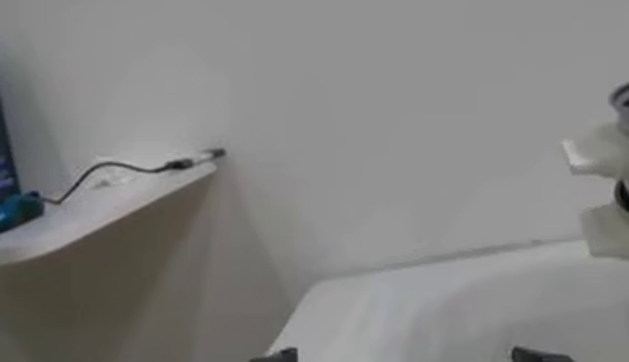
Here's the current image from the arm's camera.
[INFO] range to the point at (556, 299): 53.6 cm
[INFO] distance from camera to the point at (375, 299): 66.4 cm
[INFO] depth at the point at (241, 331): 85.1 cm
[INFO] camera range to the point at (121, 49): 80.1 cm
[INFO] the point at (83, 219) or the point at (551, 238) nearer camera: the point at (83, 219)
